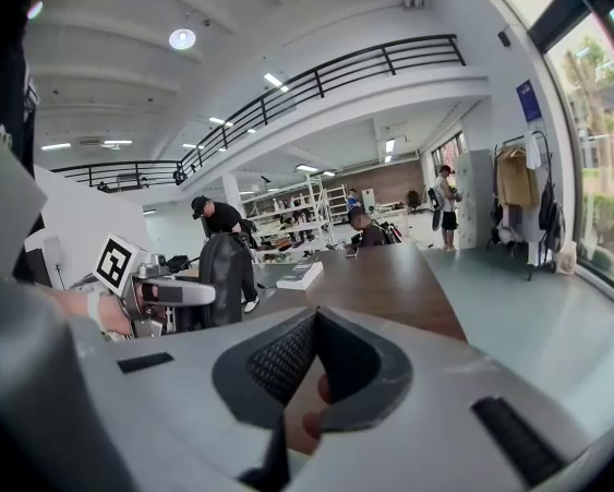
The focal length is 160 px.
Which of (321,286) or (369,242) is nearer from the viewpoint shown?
(321,286)

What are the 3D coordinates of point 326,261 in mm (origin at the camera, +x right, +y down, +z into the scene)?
(139, 110, 1171)

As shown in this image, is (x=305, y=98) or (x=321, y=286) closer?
(x=321, y=286)

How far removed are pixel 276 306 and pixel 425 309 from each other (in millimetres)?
625

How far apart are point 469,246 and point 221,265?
12.927 ft

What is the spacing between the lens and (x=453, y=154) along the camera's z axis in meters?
3.172

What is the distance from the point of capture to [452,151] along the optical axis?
124.69 inches

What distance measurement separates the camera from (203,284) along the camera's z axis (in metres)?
0.193

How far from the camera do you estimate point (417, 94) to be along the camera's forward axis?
1.490m

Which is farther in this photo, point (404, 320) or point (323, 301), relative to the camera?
point (323, 301)

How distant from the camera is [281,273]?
331.9 centimetres

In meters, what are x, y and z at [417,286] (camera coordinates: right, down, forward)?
(0.473, 0.184, 0.626)

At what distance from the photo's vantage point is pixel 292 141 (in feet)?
8.720

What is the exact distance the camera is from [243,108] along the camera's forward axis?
288.1 centimetres

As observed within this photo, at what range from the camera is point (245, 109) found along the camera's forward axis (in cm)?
290.5

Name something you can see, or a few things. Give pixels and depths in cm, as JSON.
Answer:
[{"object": "case", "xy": [225, 278], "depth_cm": 21.3}]

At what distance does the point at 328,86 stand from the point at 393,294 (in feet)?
11.096

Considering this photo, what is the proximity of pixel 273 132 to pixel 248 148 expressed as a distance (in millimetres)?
777
